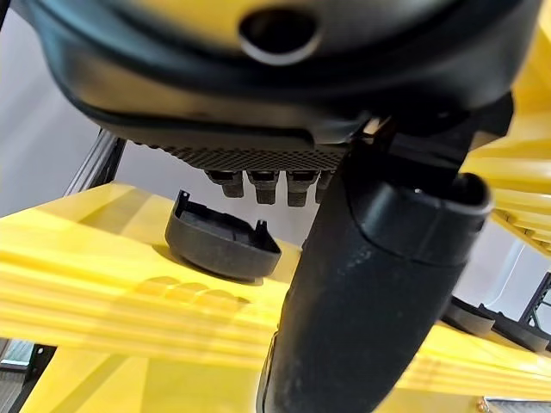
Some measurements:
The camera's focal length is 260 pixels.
From this vantage point, how far off is the point at (401,227)? [cm] 6.2
What distance separates the point at (200,79) from the camera? [cm] 5.0
Which is farther away in this picture, the point at (264,63) or the point at (371,368)? point at (371,368)
Quick one: depth of the point at (412,149)? [cm] 6.1
Estimate the distance from the camera to the point at (353,129). [cm] 6.3
Depth of the point at (498,87) from the viewer? [cm] 5.4
